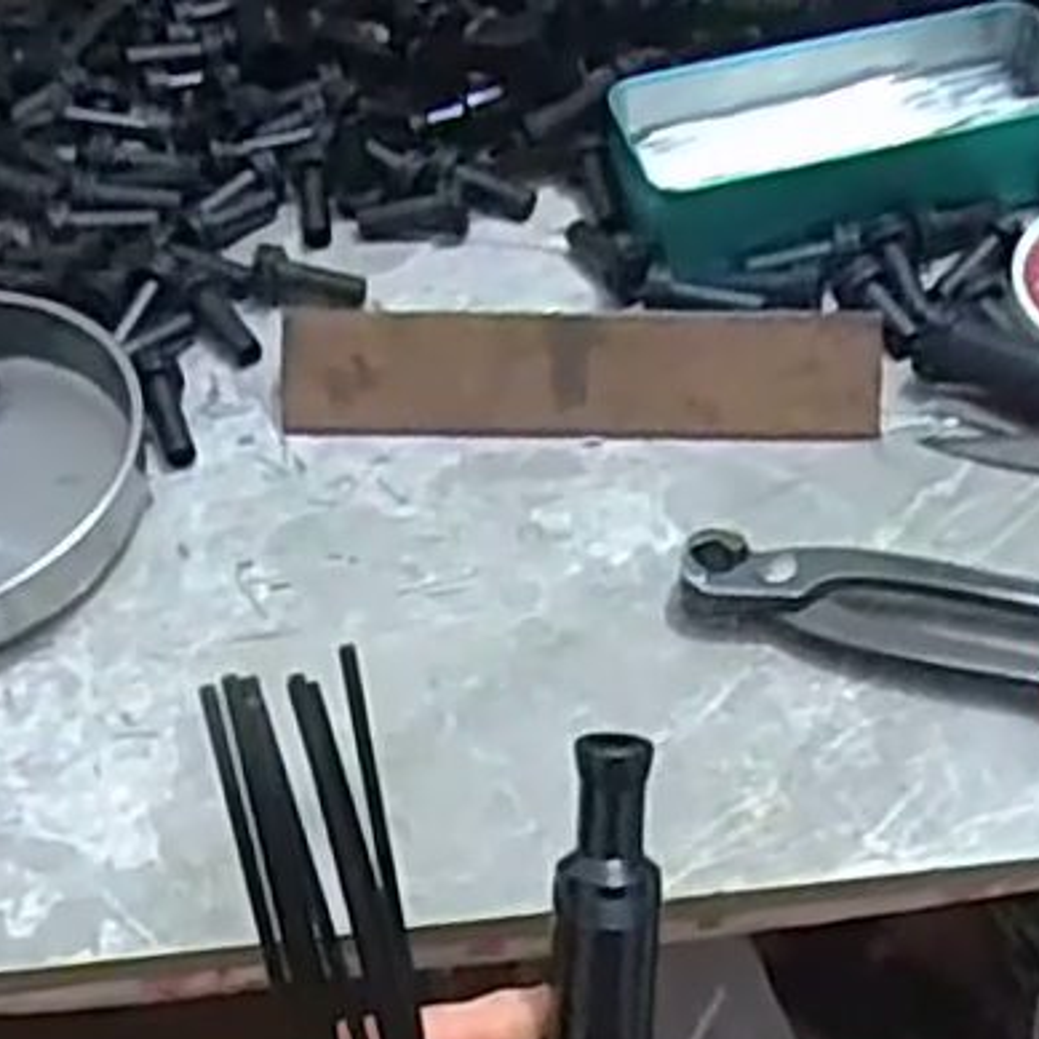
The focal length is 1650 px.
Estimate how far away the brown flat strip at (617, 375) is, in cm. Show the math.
Edge pixels: (280, 371), (883, 379)
Actual span ≈ 18.2 cm
Span in pixels = √((883 − 280)² + (379 − 371)²) = 603 px
Distance = focal length × actual span ÷ span in pixels = 1650 × 18.2 ÷ 603 = 49.8 cm
